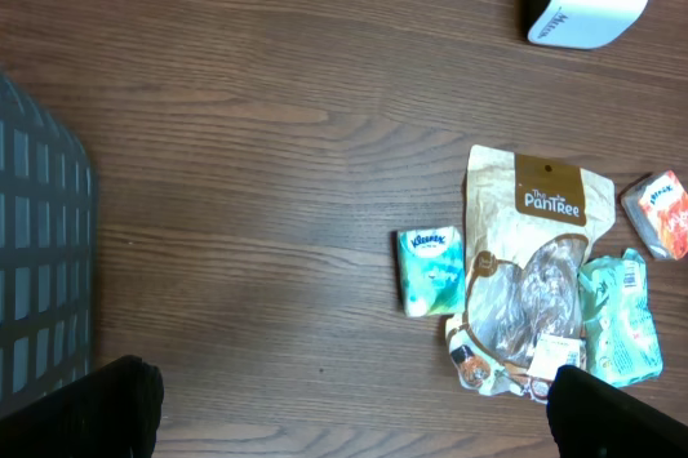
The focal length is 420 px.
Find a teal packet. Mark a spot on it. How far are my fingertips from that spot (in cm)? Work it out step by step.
Where the fingertips would meet: pixel (346, 381), depth ≈ 9.5 cm
Teal packet: pixel (625, 361), depth ≈ 38.6 cm
Ahead = object depth − fingertip depth = 38.6 − 9.5 = 29.1 cm
Right of the fingertips ≈ 25.6 cm
Down from the fingertips ≈ 8.6 cm
Total distance = √(ahead² + right² + down²) = √(29.1² + 25.6² + 8.6²) = 39.7 cm
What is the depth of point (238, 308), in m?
0.37
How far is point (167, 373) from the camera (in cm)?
35.6
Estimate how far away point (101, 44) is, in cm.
35.5
